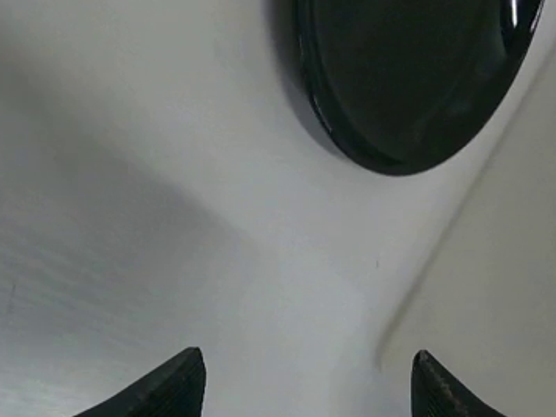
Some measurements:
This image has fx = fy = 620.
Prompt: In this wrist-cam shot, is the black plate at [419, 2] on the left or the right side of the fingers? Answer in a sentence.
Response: Relative to my fingers, the black plate is on my right.

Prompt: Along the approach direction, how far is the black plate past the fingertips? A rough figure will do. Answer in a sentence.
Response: The remaining forward travel before the fingers are even with the black plate is 6 inches.

